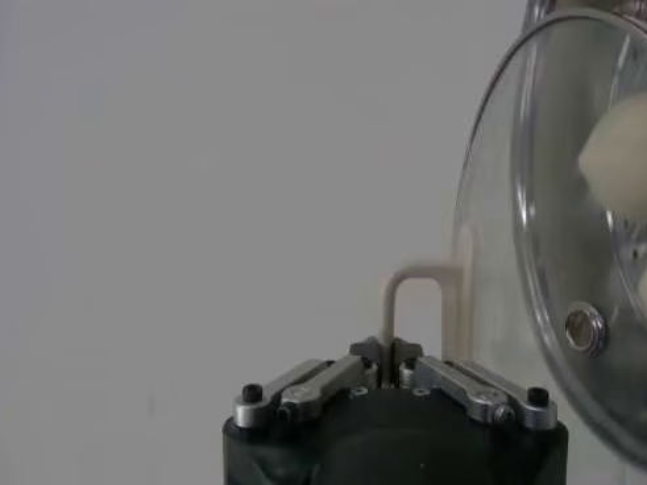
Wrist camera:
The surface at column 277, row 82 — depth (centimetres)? 55.2
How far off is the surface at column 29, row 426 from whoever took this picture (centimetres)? 58.8
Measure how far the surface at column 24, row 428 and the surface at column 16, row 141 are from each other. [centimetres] 36.7
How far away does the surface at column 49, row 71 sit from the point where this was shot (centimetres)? 56.5
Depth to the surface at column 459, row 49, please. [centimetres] 54.2
